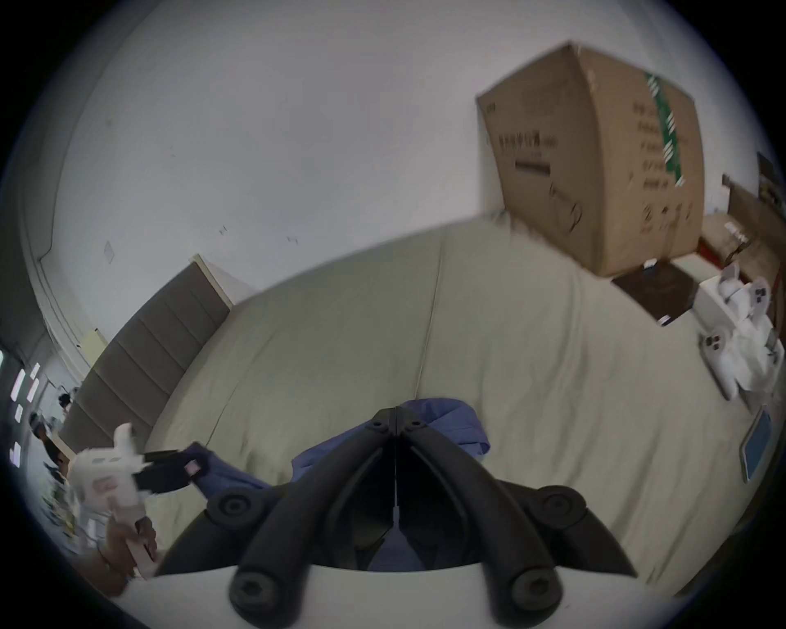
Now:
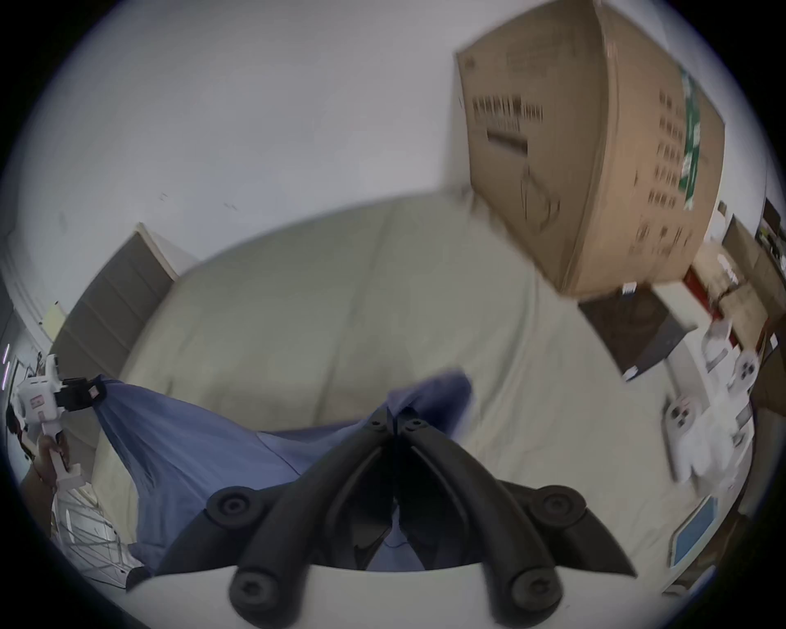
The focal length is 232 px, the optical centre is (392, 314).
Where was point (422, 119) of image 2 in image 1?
[457, 155]
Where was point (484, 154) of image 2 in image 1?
[513, 179]
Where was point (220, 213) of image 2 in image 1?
[280, 247]
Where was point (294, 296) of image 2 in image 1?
[374, 306]
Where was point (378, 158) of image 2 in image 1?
[424, 192]
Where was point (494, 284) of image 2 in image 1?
[543, 278]
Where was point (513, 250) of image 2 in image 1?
[552, 252]
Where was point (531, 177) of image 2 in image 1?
[557, 191]
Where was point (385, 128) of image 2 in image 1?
[427, 165]
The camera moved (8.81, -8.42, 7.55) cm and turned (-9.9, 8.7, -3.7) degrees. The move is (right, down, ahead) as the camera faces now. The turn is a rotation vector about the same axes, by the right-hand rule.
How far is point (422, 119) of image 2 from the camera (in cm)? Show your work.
Same point in image 1: (457, 155)
Lens distortion: too large to triangulate
Estimated depth ≈ 57.1 cm
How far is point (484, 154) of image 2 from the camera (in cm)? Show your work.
Same point in image 1: (513, 179)
Lens distortion: too large to triangulate
Estimated depth ≈ 53.0 cm
